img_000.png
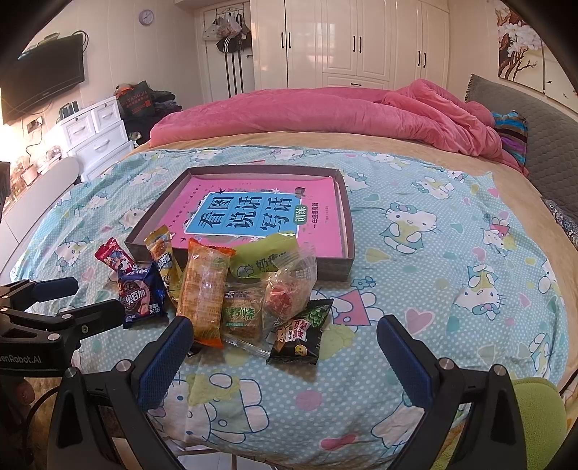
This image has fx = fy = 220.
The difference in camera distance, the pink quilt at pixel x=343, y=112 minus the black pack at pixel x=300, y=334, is 0.44 metres.
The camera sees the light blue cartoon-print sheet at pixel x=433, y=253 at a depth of 0.26 metres.
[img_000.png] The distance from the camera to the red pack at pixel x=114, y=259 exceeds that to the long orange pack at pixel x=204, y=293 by 0.03 metres.
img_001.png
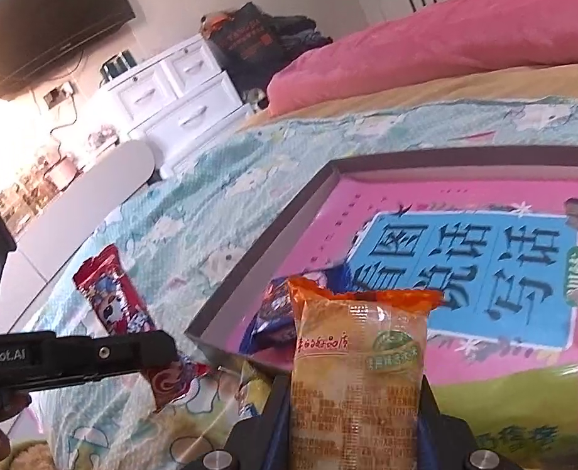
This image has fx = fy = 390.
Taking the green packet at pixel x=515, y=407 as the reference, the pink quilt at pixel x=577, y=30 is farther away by 0.30 metres.
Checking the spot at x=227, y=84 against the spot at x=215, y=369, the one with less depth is the spot at x=215, y=369.
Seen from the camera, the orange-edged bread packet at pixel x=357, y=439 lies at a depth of 0.09 metres.
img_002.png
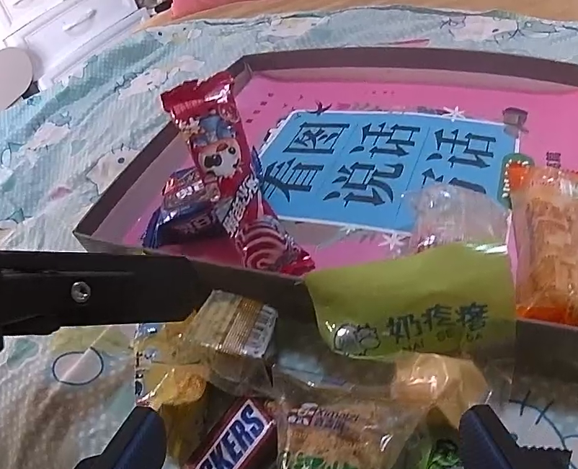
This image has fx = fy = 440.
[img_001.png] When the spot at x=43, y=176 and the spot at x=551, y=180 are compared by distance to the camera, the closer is the spot at x=551, y=180.
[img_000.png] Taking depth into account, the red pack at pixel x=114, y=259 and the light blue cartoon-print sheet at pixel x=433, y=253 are 0.43 metres apart.
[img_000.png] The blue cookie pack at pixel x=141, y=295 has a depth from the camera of 0.20 metres.
